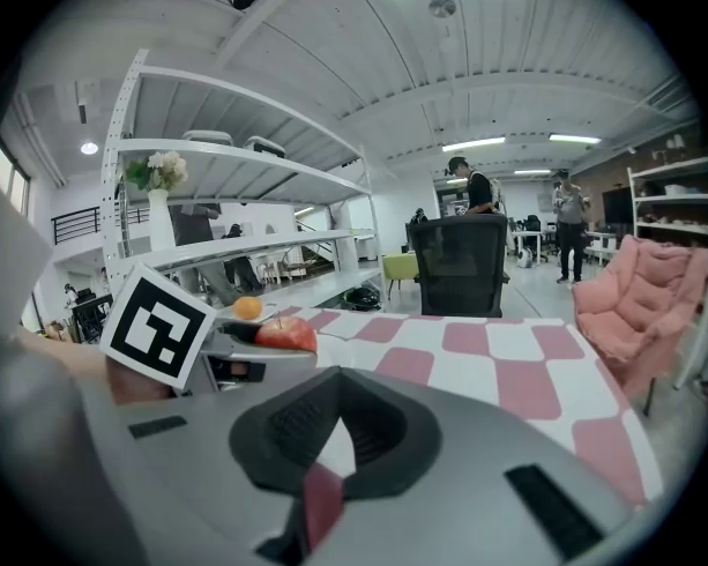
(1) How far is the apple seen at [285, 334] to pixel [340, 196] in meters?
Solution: 1.77
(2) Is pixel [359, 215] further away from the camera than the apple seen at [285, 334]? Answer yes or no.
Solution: yes
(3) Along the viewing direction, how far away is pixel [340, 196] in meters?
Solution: 1.68
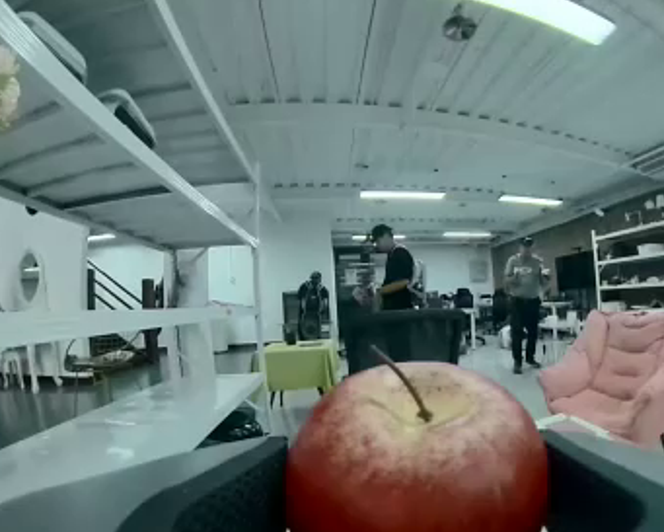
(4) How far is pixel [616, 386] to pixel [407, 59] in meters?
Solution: 2.64
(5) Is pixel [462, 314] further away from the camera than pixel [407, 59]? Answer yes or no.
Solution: no
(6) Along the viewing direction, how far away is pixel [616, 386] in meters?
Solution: 0.93
